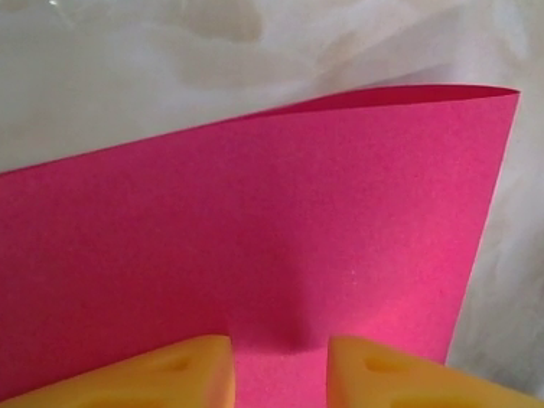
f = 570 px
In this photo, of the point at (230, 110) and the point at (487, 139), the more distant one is the point at (487, 139).
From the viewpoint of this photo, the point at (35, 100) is 6 cm away.
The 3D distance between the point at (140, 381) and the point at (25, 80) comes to 4 cm.
